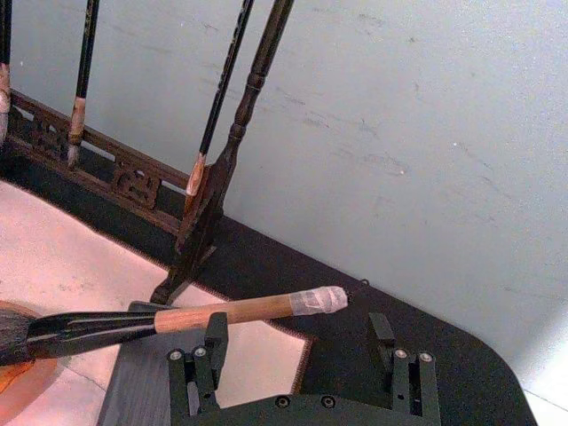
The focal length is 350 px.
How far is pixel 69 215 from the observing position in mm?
368

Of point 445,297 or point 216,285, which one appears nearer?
point 216,285

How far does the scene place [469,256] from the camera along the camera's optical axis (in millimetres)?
428

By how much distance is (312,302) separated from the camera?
0.670 ft

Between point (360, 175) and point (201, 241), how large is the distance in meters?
0.215

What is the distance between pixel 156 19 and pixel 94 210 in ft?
0.817

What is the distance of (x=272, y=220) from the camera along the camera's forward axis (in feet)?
1.583

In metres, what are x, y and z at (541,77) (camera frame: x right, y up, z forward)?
(0.260, 0.136, 0.346)

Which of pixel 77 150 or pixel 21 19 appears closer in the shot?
pixel 77 150

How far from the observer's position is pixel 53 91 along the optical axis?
50.9cm

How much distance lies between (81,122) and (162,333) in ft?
0.689

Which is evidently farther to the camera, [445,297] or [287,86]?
[445,297]

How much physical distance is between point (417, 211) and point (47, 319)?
0.382 meters

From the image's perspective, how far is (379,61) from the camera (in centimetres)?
38.1

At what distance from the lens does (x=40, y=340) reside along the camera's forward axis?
0.646 feet

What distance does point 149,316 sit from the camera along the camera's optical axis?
8.15 inches

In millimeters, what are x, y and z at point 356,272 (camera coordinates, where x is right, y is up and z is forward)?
(101, -81, 476)
